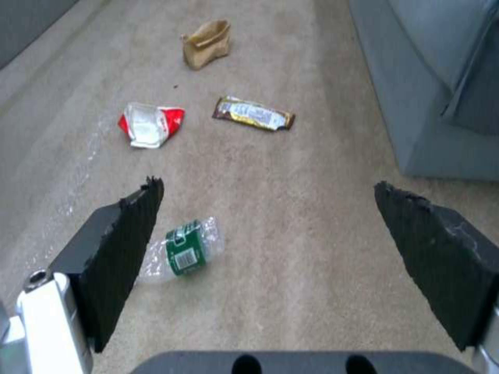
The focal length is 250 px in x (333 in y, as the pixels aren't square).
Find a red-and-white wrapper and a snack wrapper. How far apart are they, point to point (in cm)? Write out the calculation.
Red-and-white wrapper: at (150, 123), depth ~ 61.7 cm
Snack wrapper: at (253, 112), depth ~ 64.5 cm
Offset across the image ~ 25.3 cm
Depth offset = 64.5 - 61.7 = 2.8 cm
Straight-line distance = sqrt(offset across the image**2 + depth offset**2) = sqrt(25.3**2 + 2.8**2) = 25.5 cm
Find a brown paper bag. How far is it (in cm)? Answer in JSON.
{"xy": [206, 42], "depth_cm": 80.3}
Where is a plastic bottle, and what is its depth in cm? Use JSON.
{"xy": [182, 249], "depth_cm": 39.7}
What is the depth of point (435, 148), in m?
0.460
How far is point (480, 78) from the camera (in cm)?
32.9
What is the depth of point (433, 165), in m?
0.489
